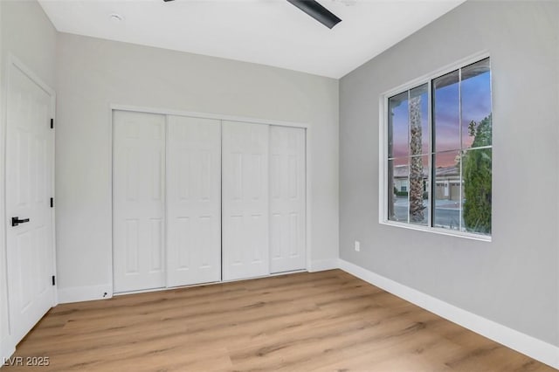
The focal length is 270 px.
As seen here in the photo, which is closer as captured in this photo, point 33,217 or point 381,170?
point 33,217

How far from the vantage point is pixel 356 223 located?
3777 millimetres

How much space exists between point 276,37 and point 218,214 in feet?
7.13

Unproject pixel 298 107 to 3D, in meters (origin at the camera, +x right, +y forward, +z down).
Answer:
(0.27, 3.89, -1.11)

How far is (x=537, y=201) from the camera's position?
76.4 inches

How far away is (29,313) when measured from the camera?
228 centimetres

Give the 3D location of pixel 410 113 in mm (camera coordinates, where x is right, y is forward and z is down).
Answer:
(1494, 3119, -829)

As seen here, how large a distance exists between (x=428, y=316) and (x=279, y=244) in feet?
6.35

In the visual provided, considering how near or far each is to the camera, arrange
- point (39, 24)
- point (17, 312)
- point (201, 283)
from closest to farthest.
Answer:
1. point (17, 312)
2. point (39, 24)
3. point (201, 283)

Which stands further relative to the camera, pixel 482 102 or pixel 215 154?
pixel 215 154

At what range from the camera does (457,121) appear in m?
2.59

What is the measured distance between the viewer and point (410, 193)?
3.11m

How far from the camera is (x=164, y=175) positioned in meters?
3.25

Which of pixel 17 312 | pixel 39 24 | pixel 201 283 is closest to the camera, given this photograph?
pixel 17 312

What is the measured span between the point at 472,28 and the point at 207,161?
9.74 ft

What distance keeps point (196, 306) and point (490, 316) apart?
263cm

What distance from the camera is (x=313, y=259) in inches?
156

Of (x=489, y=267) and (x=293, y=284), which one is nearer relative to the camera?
(x=489, y=267)

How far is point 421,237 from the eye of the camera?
9.27 ft

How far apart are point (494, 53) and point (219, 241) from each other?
3329 millimetres

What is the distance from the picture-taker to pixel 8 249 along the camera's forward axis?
6.42ft

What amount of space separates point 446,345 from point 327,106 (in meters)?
3.15

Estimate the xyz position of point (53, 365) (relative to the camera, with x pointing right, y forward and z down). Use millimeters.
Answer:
(-1534, 1864, 1219)
